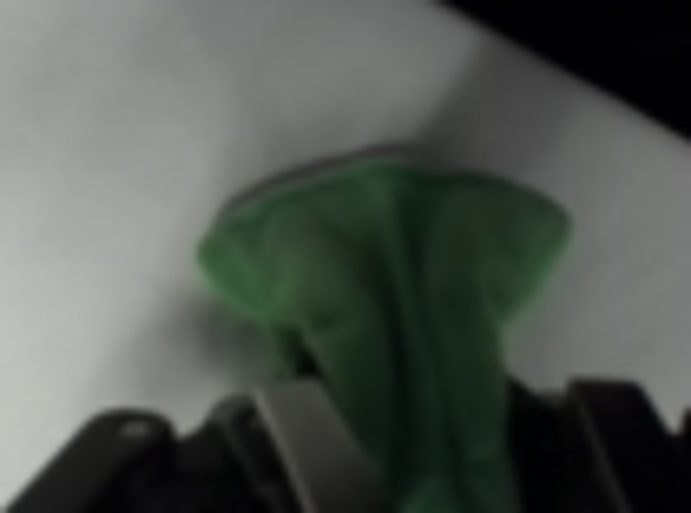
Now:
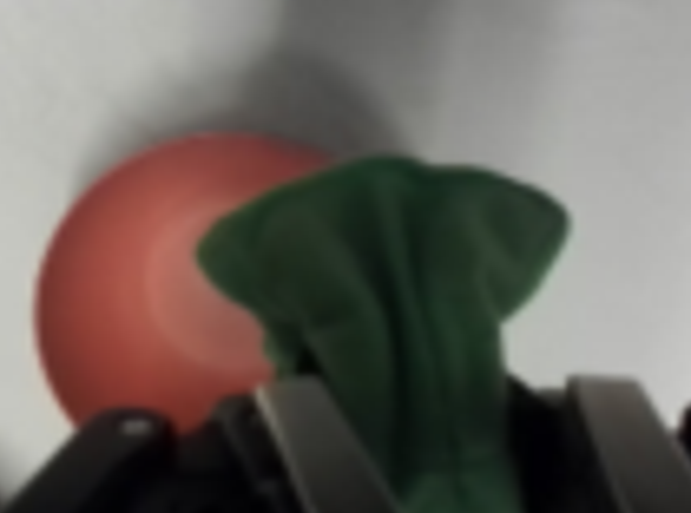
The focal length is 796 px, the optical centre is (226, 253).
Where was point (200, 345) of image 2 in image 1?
out of view
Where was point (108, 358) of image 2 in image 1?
out of view
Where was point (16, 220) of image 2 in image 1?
out of view
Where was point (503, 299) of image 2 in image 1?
on the gripper
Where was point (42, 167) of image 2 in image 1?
out of view
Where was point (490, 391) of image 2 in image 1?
on the gripper
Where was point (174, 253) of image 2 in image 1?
out of view
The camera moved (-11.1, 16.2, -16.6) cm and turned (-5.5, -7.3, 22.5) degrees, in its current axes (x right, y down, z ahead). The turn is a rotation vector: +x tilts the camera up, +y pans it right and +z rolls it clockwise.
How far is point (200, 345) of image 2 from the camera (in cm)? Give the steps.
In image 1: out of view, so can't triangulate
Estimated depth ≈ 40.4 cm
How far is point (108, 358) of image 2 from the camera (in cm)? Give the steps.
In image 1: out of view, so can't triangulate
Estimated depth ≈ 38.3 cm
